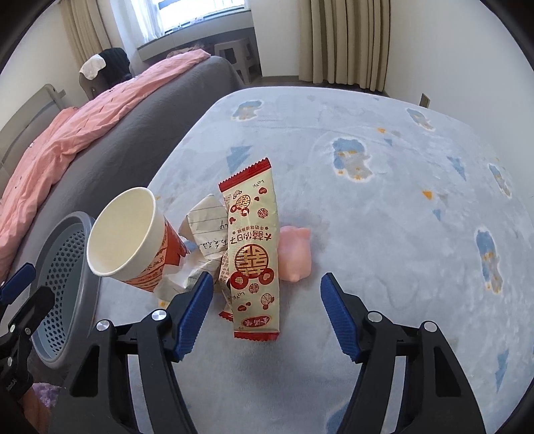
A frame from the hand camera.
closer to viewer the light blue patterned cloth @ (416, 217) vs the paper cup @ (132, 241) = paper cup
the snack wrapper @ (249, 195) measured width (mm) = 31
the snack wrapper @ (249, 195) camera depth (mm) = 137
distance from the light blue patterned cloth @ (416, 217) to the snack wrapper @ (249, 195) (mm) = 176
